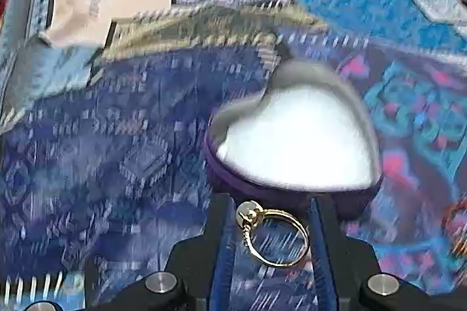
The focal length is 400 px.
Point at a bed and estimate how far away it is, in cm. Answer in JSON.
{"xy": [117, 144], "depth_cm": 23.2}
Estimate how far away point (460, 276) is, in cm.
20.6
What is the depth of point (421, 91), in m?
0.306
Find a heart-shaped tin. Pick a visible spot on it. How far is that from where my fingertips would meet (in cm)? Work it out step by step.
Where the fingertips would meet: pixel (274, 212), depth ≈ 13.1 cm
Heart-shaped tin: pixel (297, 144), depth ≈ 23.3 cm
Ahead = object depth - fingertip depth = 23.3 - 13.1 = 10.2 cm
Right of the fingertips ≈ 1.3 cm
Down from the fingertips ≈ -1.3 cm
Straight-line distance = √(ahead² + right² + down²) = √(10.2² + 1.3² + (-1.3)²) = 10.4 cm
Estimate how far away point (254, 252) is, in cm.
19.9
